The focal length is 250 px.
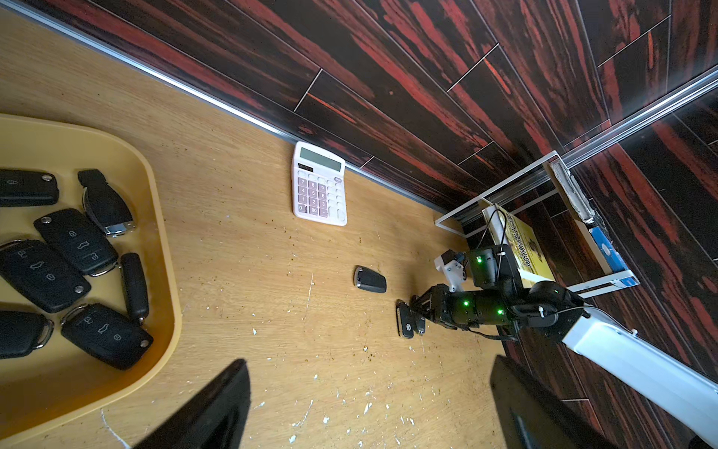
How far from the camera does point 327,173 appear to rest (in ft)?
1.76

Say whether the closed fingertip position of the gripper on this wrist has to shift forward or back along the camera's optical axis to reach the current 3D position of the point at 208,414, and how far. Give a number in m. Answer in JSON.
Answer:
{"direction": "back", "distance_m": 0.019}

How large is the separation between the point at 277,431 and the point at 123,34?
0.56 meters

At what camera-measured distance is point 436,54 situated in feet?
1.50

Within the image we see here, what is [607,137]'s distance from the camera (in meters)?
0.72

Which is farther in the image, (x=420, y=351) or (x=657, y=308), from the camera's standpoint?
(x=657, y=308)

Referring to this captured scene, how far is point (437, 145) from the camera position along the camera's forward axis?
663 millimetres

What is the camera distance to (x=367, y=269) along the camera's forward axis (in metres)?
0.52

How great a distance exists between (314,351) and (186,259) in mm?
215

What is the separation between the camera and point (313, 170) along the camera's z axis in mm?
514

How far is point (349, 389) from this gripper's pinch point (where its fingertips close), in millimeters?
354

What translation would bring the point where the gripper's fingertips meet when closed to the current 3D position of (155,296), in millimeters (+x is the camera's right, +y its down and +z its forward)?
(-227, 18, 172)

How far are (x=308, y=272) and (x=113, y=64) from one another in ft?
1.35

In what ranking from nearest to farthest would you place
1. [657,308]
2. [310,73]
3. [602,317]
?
[602,317] < [310,73] < [657,308]

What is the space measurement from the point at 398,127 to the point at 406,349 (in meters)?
0.46

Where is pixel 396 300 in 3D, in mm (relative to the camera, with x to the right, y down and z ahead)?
(64, 151, 556)

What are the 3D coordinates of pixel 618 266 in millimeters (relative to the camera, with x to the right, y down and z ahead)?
(490, 72, 492)

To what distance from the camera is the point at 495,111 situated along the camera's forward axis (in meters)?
0.59

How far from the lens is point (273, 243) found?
41.5 centimetres

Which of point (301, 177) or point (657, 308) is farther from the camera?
point (657, 308)

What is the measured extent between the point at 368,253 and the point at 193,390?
361mm

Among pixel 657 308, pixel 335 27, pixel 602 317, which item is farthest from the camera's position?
pixel 657 308

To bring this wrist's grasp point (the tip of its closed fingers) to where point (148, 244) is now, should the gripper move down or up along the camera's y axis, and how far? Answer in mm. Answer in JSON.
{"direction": "up", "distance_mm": 33}

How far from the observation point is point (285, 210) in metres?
0.46

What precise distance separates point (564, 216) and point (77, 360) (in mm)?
1037

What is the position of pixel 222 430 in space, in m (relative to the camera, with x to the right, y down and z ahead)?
(-0.048, 0.063, 0.083)

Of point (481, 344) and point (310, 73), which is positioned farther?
point (481, 344)
